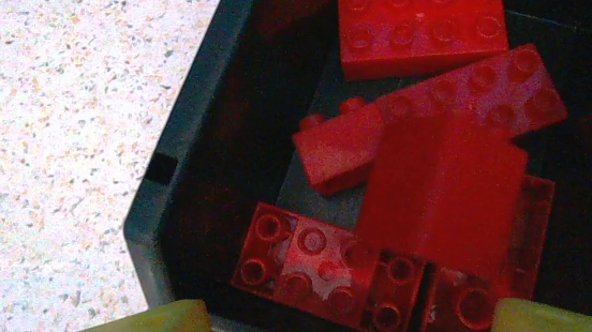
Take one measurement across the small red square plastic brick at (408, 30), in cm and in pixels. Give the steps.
Real span ~ 6.2 cm
Endpoints: (340, 36), (503, 22)
Span in the image = sqrt((503 - 340)**2 + (36 - 22)**2) = 164 px
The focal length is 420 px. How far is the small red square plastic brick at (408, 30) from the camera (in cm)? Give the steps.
Distance = focal length * real span / span in the image = 420 * 6.2 / 164 = 15.9 cm
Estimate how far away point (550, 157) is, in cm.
15.9
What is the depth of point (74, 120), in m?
0.191
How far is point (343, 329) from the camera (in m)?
0.138
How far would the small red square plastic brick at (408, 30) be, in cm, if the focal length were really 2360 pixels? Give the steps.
Distance = focal length * real span / span in the image = 2360 * 6.2 / 164 = 89.2 cm
